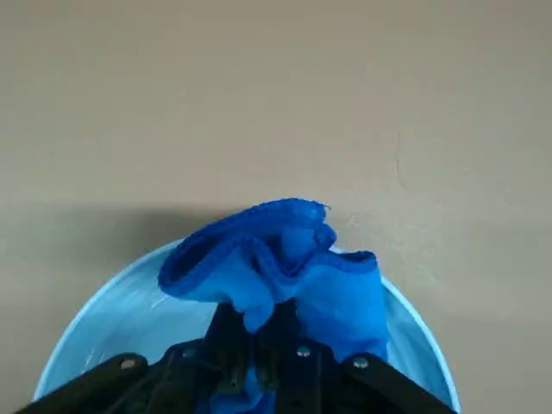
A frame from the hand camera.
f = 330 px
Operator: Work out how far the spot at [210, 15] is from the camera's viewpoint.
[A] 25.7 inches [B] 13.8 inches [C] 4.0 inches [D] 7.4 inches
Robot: [D]
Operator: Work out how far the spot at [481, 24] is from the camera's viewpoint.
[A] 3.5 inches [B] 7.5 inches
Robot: [B]
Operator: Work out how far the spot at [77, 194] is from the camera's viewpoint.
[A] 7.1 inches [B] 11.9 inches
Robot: [A]
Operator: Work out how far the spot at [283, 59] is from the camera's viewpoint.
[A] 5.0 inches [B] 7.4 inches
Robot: [B]
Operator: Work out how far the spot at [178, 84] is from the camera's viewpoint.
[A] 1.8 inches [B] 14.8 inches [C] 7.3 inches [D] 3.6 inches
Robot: [C]
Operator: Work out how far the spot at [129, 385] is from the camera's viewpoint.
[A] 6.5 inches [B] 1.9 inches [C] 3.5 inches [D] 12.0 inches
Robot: [C]
